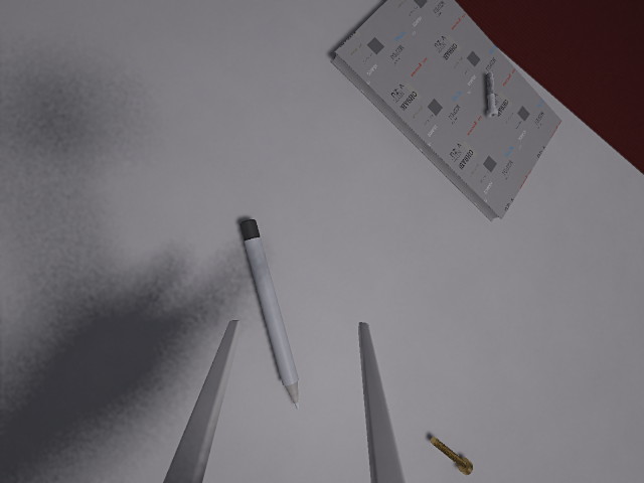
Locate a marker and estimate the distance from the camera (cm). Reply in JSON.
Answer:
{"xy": [271, 308], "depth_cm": 22.4}

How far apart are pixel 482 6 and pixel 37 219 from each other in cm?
169.4

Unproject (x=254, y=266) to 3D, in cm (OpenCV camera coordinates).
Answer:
(-4.8, 1.7, 22.5)

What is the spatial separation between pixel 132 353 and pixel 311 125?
8.28 inches

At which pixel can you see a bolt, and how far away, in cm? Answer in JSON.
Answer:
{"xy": [454, 457], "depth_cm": 25.6}

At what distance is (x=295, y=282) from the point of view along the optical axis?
24.3 cm

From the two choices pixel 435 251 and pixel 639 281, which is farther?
pixel 639 281

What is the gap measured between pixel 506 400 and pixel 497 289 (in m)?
0.099

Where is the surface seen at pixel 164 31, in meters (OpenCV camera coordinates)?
(-0.117, -0.155, 0.237)

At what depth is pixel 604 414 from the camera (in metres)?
0.319

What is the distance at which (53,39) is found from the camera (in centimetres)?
21.5

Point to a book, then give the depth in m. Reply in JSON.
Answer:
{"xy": [449, 97], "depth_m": 0.293}

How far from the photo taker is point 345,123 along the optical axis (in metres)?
0.273

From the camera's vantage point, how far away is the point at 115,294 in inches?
8.16

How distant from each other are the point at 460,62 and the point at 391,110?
0.305 feet

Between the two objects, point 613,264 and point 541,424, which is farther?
point 613,264

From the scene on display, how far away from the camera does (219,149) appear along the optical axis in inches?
9.39

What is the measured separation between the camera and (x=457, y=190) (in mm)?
299

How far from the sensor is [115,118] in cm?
22.0

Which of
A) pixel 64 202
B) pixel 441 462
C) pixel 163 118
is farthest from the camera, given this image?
pixel 441 462
